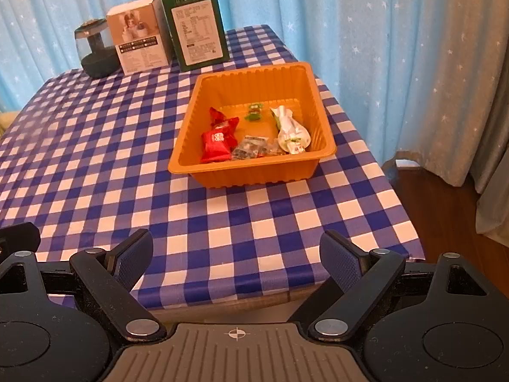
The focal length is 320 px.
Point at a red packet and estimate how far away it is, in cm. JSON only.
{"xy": [218, 141], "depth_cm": 47.8}
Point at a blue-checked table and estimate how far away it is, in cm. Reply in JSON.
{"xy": [77, 169], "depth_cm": 55.8}
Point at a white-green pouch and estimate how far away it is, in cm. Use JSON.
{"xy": [291, 131], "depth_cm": 48.7}
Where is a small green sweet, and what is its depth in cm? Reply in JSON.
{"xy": [253, 112], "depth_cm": 56.8}
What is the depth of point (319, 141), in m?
0.435
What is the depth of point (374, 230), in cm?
35.7
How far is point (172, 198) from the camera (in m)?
0.462
